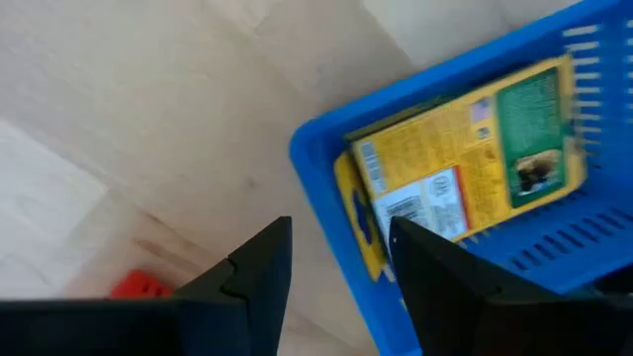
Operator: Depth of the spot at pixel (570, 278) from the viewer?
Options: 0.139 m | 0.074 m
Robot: 0.139 m
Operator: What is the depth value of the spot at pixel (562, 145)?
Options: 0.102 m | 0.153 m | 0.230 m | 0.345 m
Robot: 0.153 m
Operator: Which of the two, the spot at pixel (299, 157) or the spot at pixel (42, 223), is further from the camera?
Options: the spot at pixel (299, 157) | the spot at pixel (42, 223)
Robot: the spot at pixel (42, 223)
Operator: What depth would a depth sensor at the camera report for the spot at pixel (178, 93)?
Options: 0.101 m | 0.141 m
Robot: 0.141 m
